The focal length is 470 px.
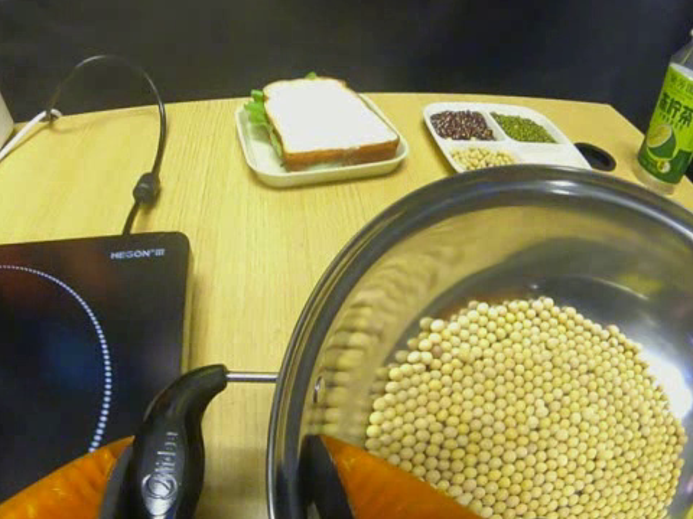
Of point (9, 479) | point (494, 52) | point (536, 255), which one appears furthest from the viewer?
point (494, 52)

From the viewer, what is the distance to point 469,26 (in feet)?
1.882

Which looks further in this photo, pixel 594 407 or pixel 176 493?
pixel 594 407

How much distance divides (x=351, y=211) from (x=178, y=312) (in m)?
0.182

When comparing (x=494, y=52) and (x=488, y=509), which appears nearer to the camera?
(x=488, y=509)

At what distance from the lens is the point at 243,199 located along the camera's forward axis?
0.374 m

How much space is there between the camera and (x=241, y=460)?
211mm

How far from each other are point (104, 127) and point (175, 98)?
142mm

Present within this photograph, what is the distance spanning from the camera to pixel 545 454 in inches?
7.45

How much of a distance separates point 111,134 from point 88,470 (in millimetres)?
451

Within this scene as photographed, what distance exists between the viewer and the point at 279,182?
14.94 inches

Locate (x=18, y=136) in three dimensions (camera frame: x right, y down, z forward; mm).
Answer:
(-373, -166, 417)

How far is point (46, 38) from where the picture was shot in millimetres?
444

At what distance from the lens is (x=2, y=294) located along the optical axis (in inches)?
8.63

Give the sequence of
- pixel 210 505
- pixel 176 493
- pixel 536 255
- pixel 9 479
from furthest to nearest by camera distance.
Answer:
pixel 536 255 > pixel 210 505 > pixel 9 479 > pixel 176 493

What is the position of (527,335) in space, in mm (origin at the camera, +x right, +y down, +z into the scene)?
(100, 46, 236)

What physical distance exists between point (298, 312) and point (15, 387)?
179 millimetres

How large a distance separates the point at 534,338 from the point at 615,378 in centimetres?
5.8

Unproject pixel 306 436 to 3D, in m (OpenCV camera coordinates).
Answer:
(-0.010, 0.064, 0.138)

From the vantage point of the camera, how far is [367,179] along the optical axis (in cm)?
40.3

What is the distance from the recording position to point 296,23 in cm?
52.8

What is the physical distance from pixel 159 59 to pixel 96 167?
0.765 ft

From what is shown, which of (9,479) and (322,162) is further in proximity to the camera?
(322,162)
